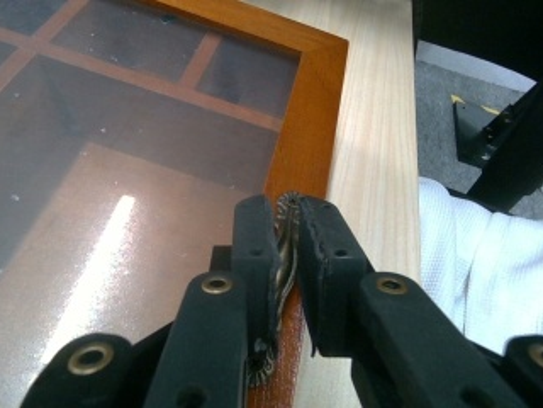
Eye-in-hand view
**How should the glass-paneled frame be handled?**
Gently, holding it by its frame

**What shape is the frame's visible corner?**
A right angle

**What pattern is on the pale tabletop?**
Fine wood grain lines

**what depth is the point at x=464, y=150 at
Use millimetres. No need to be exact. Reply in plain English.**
It's 1348mm away.

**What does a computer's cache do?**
It keeps frequently used data close at hand so it can be accessed faster.

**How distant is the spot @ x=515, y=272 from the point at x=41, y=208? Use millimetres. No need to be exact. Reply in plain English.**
The distance is about 301mm.

